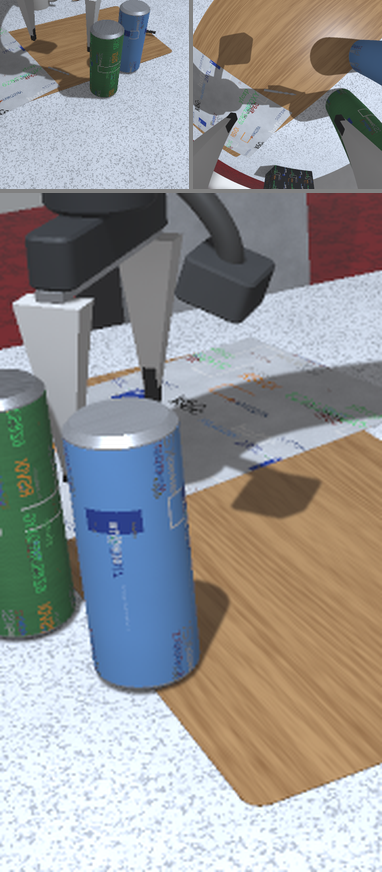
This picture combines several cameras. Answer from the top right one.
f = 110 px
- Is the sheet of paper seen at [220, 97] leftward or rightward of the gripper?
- My answer: left.
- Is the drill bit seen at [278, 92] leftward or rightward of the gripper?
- My answer: left.
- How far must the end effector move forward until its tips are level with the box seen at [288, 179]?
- Around 4.0 centimetres forward.
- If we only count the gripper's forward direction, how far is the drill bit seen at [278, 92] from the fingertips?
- Around 6.3 centimetres to go.
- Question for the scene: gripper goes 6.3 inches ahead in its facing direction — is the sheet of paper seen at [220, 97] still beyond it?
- Nope
